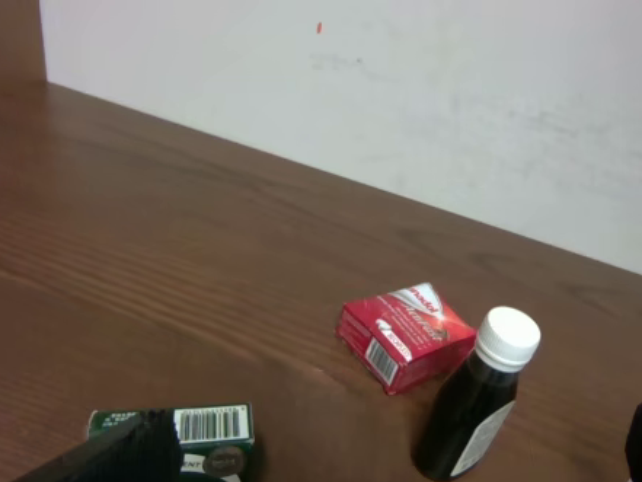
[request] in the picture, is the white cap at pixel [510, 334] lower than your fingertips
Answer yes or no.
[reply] No.
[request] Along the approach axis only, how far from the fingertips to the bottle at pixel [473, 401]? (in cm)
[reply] Around 12.7cm.
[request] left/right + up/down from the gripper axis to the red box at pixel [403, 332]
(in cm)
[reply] Right 0.9cm and down 11.9cm.
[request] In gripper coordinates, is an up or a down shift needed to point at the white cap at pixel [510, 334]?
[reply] Down.
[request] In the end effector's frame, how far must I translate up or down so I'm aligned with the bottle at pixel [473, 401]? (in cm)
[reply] Down 10.8cm.
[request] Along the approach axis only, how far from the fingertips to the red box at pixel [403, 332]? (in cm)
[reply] Around 20.9cm.
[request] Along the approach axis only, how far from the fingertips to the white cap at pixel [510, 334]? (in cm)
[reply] Around 13.2cm.
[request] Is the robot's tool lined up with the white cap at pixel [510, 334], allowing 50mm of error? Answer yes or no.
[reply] No.
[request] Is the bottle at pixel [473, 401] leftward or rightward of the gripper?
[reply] Right.
